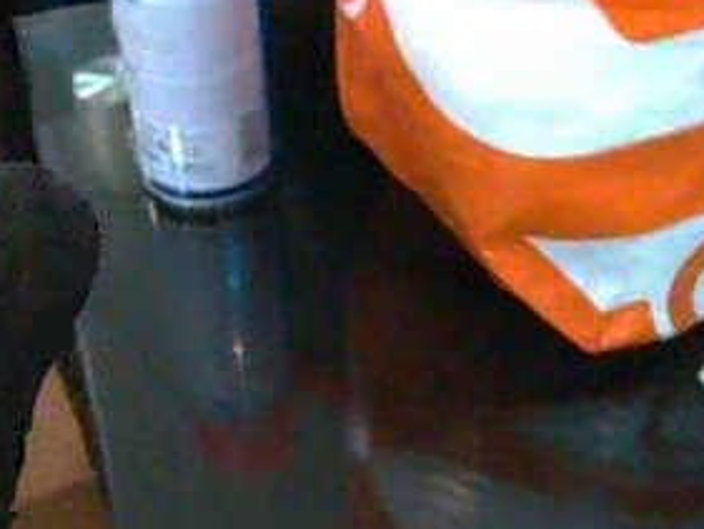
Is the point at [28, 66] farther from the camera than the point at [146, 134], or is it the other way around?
the point at [28, 66]

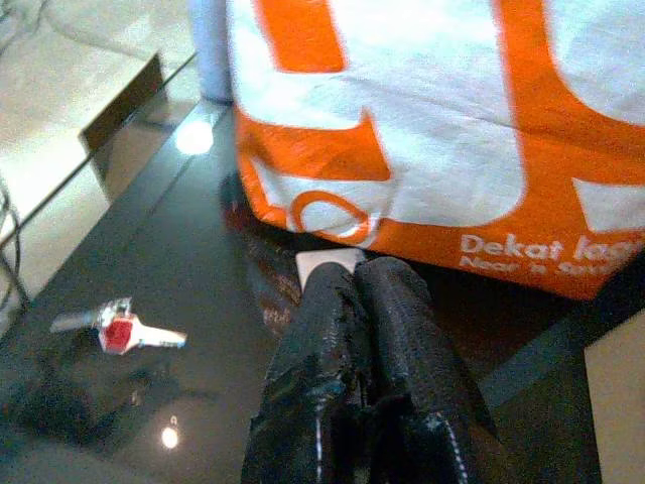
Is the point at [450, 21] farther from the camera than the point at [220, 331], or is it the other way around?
the point at [220, 331]

